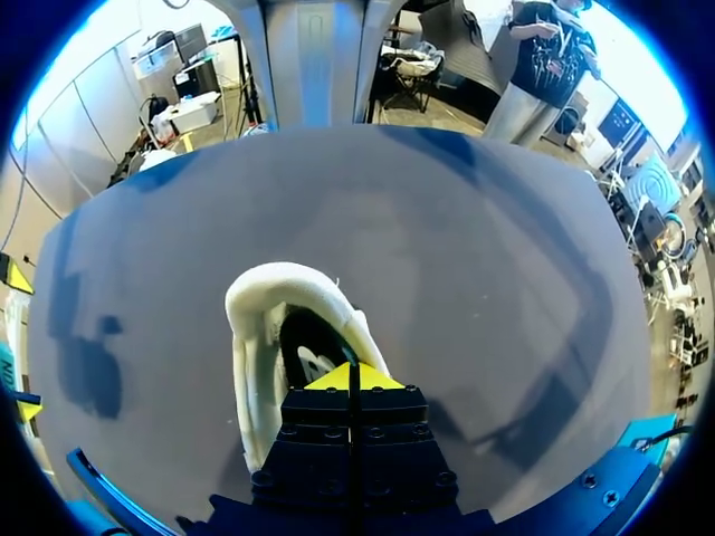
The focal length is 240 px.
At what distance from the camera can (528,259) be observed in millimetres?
236

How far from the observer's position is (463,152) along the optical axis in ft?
0.988

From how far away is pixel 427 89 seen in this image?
1.794 m

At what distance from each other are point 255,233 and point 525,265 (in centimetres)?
30.8

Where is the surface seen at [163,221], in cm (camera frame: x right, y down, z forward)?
(-24.0, -6.5, 21.8)

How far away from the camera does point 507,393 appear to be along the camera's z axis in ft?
0.573

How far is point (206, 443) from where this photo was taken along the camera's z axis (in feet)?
0.448

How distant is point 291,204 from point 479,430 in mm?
294

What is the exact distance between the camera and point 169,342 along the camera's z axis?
16.9cm

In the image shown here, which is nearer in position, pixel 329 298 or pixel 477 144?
pixel 329 298

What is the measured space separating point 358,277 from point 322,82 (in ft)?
1.735

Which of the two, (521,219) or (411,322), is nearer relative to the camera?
(411,322)

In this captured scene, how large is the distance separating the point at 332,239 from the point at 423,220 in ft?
0.327

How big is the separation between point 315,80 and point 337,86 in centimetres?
6.5

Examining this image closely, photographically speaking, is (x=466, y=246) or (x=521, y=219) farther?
(x=521, y=219)

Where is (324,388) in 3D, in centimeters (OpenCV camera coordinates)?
(-1.2, 4.6, 8.6)

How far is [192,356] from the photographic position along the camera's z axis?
0.549ft

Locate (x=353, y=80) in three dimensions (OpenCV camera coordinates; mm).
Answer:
(-6, -520, 482)

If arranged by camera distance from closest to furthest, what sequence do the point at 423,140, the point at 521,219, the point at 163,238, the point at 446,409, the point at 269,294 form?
the point at 269,294
the point at 446,409
the point at 163,238
the point at 521,219
the point at 423,140

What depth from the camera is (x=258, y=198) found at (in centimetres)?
23.7

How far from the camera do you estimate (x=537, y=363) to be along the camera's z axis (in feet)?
0.613

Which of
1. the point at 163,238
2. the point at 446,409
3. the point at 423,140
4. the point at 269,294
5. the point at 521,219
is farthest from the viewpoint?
the point at 423,140

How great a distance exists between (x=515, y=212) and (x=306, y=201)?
0.273 m
